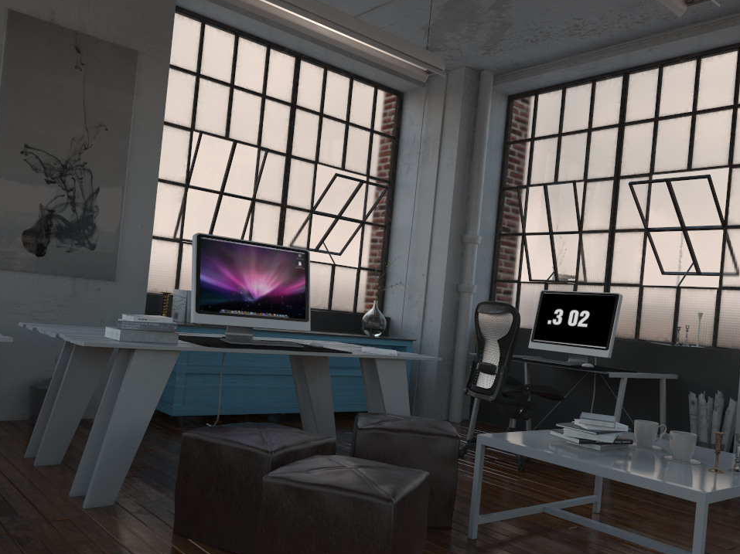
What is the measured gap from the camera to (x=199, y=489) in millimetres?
2553

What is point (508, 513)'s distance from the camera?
3020 mm

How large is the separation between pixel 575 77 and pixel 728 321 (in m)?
2.51

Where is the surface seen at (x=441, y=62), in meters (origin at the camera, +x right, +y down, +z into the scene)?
(0.48, -1.45, 4.69)

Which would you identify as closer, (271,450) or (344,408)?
(271,450)

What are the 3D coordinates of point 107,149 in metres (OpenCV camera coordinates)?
(-1.83, -0.88, 4.83)

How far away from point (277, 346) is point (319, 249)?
3232 mm

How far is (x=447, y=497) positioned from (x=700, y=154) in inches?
145

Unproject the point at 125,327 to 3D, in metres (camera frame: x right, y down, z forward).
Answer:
(-1.09, 0.22, 3.06)

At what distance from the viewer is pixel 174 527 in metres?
2.62

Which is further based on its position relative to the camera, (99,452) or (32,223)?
(32,223)

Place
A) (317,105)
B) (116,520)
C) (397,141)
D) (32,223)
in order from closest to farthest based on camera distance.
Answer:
(116,520), (32,223), (317,105), (397,141)

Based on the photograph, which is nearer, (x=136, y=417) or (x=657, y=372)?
(x=136, y=417)

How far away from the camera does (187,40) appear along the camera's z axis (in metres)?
5.55

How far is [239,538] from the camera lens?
2.46 m

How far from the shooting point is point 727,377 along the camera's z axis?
15.6ft

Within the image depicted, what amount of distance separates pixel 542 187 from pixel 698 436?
253 cm

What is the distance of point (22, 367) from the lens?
451 centimetres

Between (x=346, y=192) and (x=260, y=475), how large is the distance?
417 centimetres

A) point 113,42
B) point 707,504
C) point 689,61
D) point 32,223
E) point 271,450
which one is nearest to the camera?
point 707,504

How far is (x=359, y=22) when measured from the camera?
4.24 m

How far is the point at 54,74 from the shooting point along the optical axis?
4.61 metres

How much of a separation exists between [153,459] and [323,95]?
3821mm
